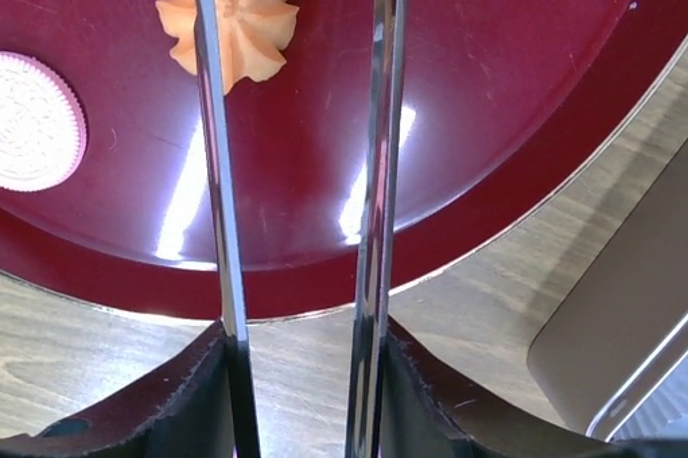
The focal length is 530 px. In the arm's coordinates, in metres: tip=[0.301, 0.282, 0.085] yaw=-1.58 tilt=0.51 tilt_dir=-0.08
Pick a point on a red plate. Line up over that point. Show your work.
Red plate: at (527, 70)
Where the gripper would land: (295, 300)
Offset right in the image ≈ 0.083 m
Offset up in the image ≈ 0.080 m
Image right, in the arm's axes = (cos(yaw), sin(yaw)) = (cos(-1.58), sin(-1.58)) = (-0.009, -1.000)
Image up, in the arm's axes = (-sin(yaw), cos(yaw)) = (1.000, -0.009)
Move = offset right · image right + offset up · image up = 0.083 · (-0.009, -1.000) + 0.080 · (1.000, -0.009) = (0.079, -0.084) m
Goal = tip + move = (0.301, 0.282) + (0.079, -0.084) = (0.380, 0.198) m
Distance to move = √(0.079² + (-0.084)²) = 0.115 m
Already lined up (within 0.02 m)? 0.115 ≥ 0.02, so no
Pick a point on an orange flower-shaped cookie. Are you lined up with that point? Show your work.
Orange flower-shaped cookie: at (257, 20)
Where the gripper would land: (295, 300)
Offset right in the image ≈ -0.011 m
Offset up in the image ≈ 0.095 m
Image right, in the arm's axes = (cos(yaw), sin(yaw)) = (cos(-1.58), sin(-1.58)) = (-0.009, -1.000)
Image up, in the arm's axes = (-sin(yaw), cos(yaw)) = (1.000, -0.009)
Move = offset right · image right + offset up · image up = -0.011 · (-0.009, -1.000) + 0.095 · (1.000, -0.009) = (0.095, 0.010) m
Goal = tip + move = (0.301, 0.282) + (0.095, 0.010) = (0.396, 0.292) m
Distance to move = √(0.095² + 0.010²) = 0.096 m
Lined up (within 0.02 m)? 0.096 ≥ 0.02, so no
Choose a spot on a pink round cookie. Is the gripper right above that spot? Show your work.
Pink round cookie: at (11, 115)
Where the gripper would land: (295, 300)
Offset right in the image ≈ -0.097 m
Offset up in the image ≈ 0.067 m
Image right, in the arm's axes = (cos(yaw), sin(yaw)) = (cos(-1.58), sin(-1.58)) = (-0.009, -1.000)
Image up, in the arm's axes = (-sin(yaw), cos(yaw)) = (1.000, -0.009)
Move = offset right · image right + offset up · image up = -0.097 · (-0.009, -1.000) + 0.067 · (1.000, -0.009) = (0.068, 0.096) m
Goal = tip + move = (0.301, 0.282) + (0.068, 0.096) = (0.369, 0.378) m
Distance to move = √(0.068² + 0.096²) = 0.118 m
Lined up (within 0.02 m)? 0.118 ≥ 0.02, so no
